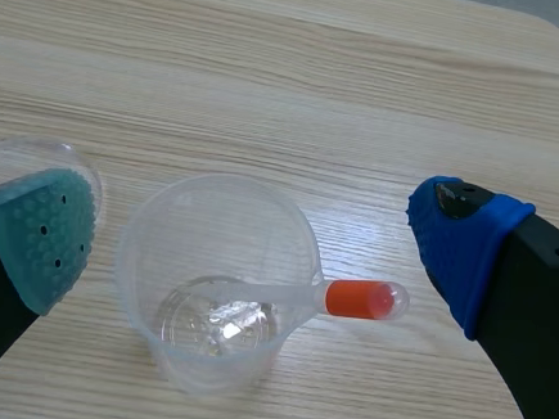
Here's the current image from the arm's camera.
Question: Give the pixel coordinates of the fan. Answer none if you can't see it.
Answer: none

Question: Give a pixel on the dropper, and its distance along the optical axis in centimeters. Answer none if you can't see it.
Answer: (359, 297), 16.5 cm

